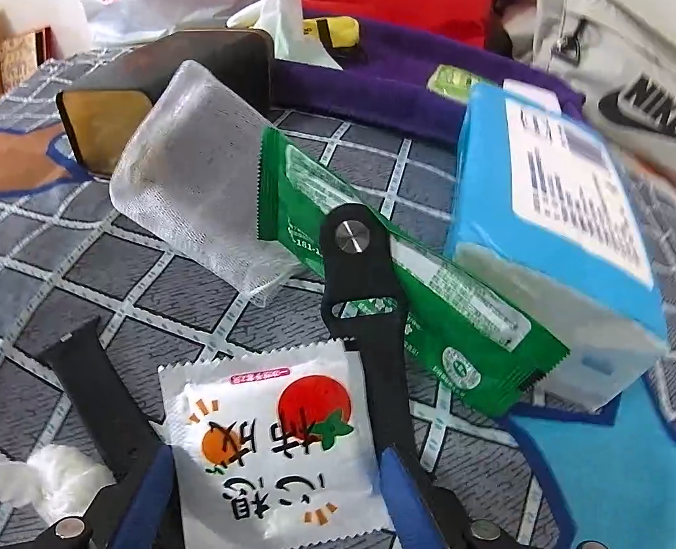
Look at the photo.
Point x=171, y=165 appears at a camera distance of seventeen centimetres.
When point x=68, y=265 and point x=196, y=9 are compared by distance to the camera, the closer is point x=68, y=265.
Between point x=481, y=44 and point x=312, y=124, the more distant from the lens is point x=481, y=44.
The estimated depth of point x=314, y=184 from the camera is fourteen centimetres.
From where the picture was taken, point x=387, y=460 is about ten centimetres away.
